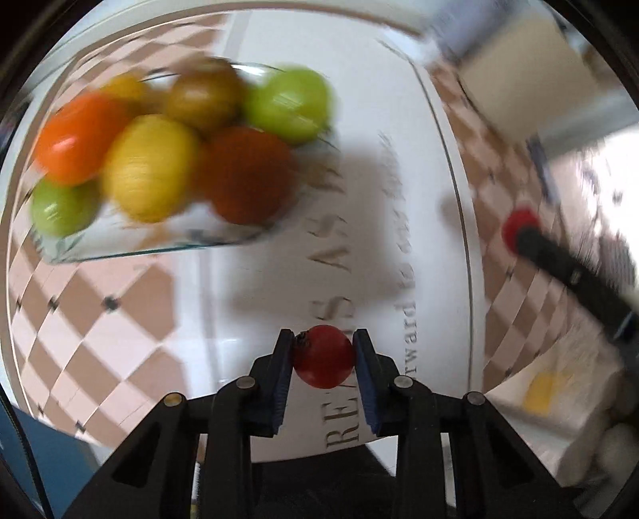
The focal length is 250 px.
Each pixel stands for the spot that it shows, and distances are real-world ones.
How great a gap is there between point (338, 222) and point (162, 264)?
0.14 meters

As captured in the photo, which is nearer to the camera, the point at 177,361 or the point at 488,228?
the point at 177,361

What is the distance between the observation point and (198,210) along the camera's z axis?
15.7 cm

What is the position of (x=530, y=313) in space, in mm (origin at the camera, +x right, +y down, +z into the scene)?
(303, 60, 256)

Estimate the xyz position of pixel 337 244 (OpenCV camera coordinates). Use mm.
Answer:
(12, -21, 190)

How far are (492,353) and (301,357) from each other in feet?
0.81

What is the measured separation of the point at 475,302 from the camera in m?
0.22

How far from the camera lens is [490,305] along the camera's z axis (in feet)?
0.76

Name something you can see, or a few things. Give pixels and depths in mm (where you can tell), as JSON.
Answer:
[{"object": "glass bowl", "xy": [132, 250]}, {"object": "green apple", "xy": [292, 104], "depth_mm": 124}, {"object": "yellow lemon-like fruit", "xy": [150, 168], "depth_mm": 98}, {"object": "small green fruit", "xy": [60, 206]}, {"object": "small red tomato", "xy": [324, 356], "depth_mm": 109}, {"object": "dark red-brown fruit", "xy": [248, 174]}]

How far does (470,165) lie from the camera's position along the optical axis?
0.793ft

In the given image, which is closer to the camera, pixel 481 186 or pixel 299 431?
pixel 299 431

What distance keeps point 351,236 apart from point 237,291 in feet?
0.32

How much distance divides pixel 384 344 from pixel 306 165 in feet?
0.53

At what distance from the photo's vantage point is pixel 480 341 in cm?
22.3

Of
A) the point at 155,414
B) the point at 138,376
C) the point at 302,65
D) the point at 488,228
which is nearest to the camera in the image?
the point at 155,414

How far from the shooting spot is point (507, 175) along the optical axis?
0.27 m

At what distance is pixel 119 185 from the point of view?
0.10m

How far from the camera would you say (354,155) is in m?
0.20
